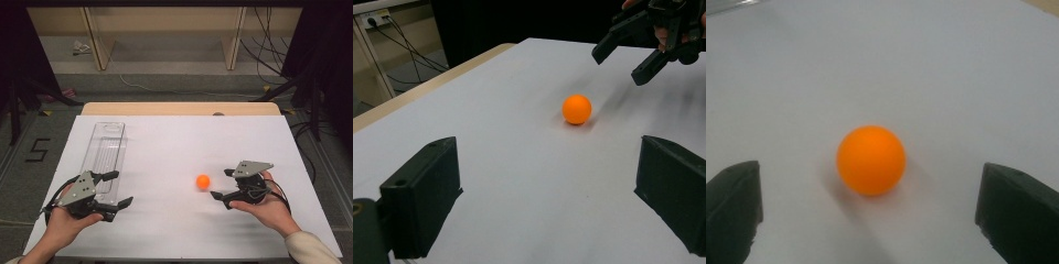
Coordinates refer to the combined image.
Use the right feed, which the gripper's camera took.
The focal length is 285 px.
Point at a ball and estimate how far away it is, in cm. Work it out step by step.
Position in the image: (870, 160)
Edges: (872, 126), (872, 196)
Size in pixels = 196 − 126 = 70 px
Physical size ≈ 4.0 cm
Depth = focal length × physical size ÷ size in pixels = 285 × 4.0 ÷ 70 = 16.3 cm
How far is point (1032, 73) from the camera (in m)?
0.252
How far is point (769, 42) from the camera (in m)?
0.276
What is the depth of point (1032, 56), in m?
0.267
